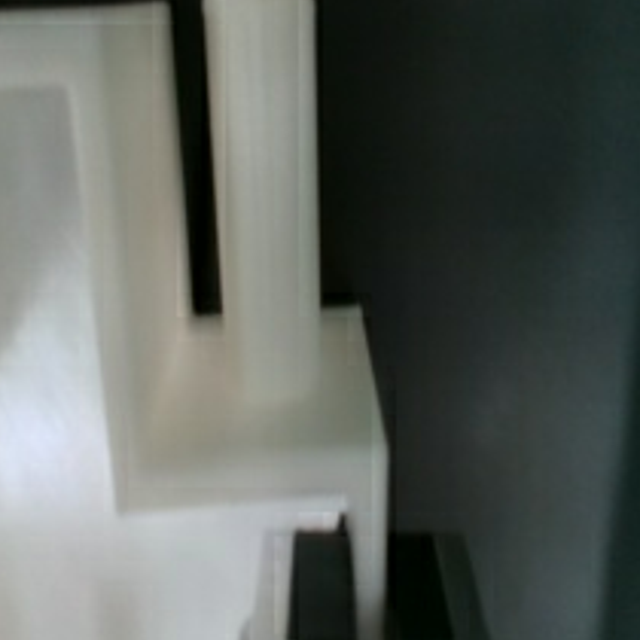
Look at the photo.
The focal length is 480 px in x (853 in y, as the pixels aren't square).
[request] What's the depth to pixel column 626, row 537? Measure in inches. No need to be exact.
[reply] 4
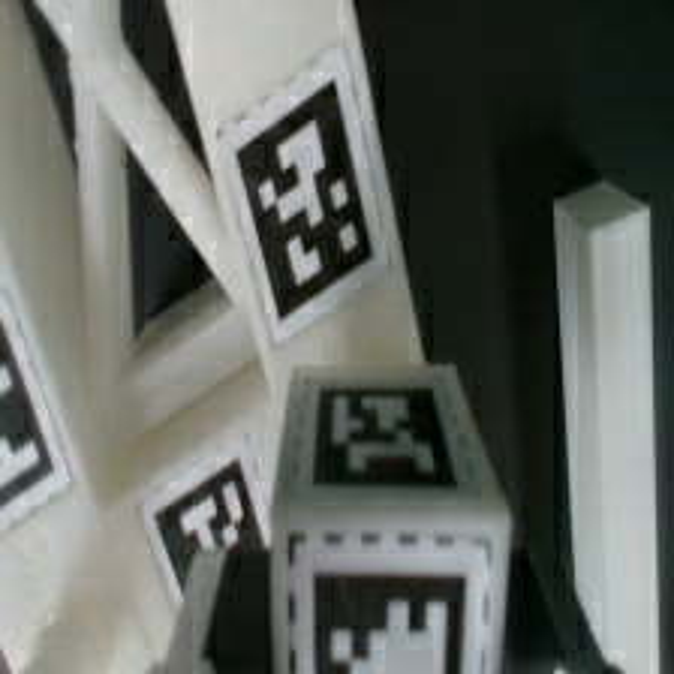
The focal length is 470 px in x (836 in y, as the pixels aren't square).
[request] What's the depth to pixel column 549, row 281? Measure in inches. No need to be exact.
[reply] 8
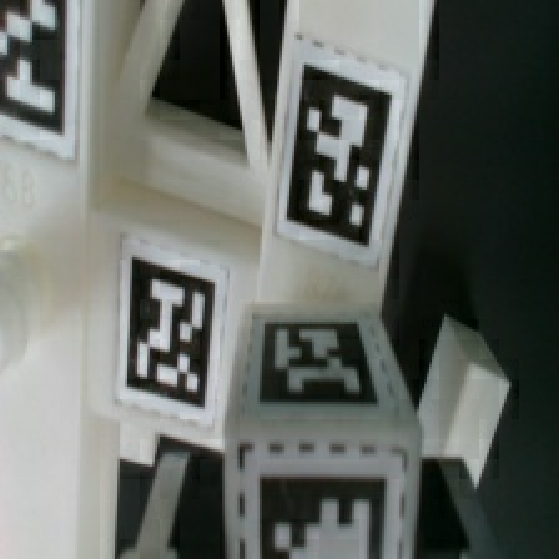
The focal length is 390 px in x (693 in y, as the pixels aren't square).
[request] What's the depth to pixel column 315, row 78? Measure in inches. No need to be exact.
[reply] 4
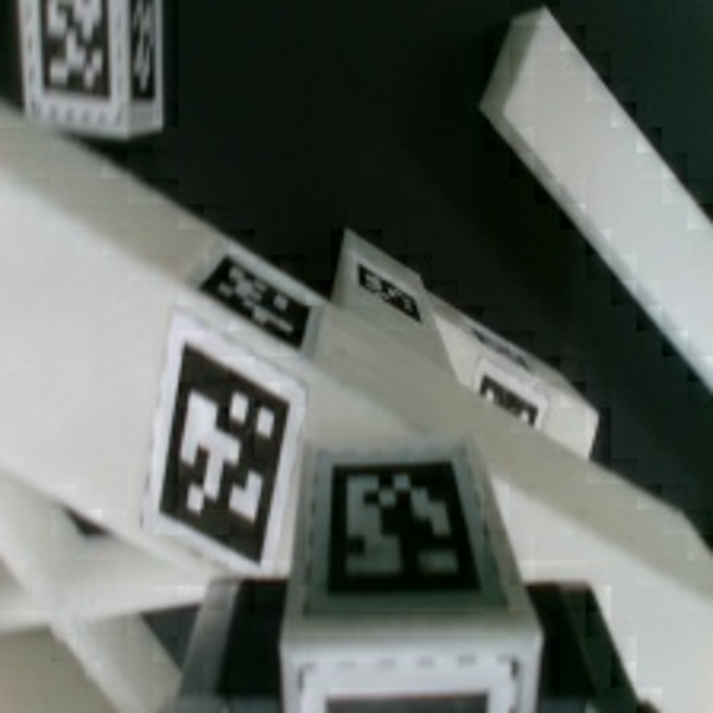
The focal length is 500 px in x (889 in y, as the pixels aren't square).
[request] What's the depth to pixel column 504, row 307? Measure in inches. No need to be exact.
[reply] 8
